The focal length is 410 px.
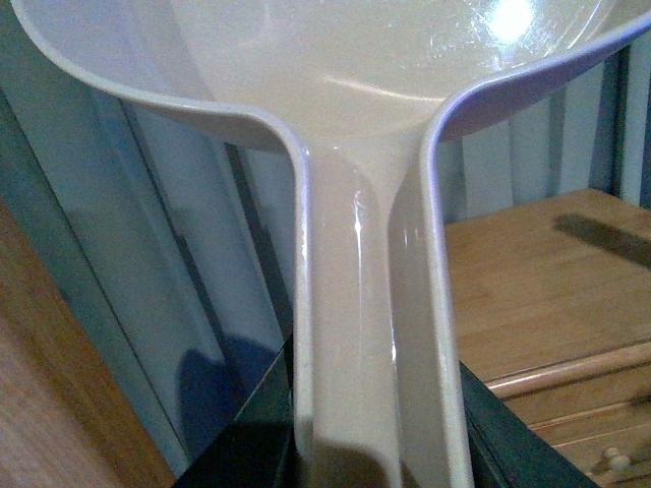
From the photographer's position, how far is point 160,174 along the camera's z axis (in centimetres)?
64.3

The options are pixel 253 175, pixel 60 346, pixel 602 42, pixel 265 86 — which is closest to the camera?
pixel 602 42

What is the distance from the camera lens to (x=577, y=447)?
47.7 cm

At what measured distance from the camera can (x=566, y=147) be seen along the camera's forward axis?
73.6 cm

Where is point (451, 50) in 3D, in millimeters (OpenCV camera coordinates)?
(48, -75, 152)

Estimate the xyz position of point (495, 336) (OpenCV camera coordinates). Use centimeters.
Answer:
(20.8, 10.6, 49.2)

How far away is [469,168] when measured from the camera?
0.734 metres

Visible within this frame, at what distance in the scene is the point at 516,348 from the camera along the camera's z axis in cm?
46.8

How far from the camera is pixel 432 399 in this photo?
0.069m

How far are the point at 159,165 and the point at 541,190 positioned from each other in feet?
2.260

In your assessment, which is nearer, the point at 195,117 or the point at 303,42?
the point at 195,117

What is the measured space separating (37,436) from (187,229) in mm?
452

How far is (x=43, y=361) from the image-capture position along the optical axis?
0.267 metres

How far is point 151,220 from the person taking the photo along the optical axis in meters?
0.692

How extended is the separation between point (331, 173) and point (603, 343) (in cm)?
47.5

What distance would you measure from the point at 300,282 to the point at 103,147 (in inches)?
26.48

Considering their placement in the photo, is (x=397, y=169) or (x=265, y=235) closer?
(x=397, y=169)
